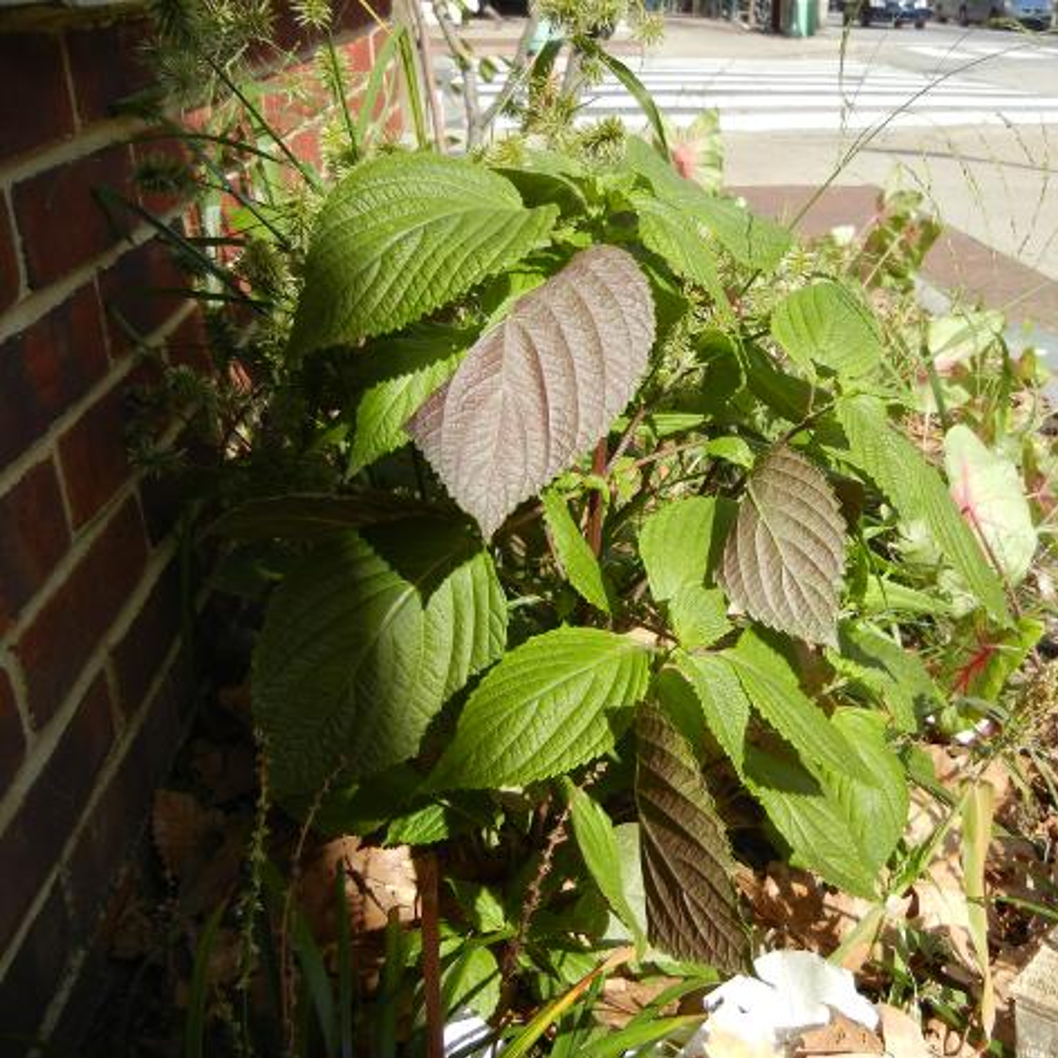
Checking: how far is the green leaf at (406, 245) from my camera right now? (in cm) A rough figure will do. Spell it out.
Eighty-eight centimetres.
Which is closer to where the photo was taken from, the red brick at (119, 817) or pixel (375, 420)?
Pixel (375, 420).
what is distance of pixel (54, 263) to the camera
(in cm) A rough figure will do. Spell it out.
One hundred two centimetres.
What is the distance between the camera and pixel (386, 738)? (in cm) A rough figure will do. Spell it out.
Ninety-three centimetres.
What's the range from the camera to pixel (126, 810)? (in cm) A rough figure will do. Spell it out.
One hundred eleven centimetres.
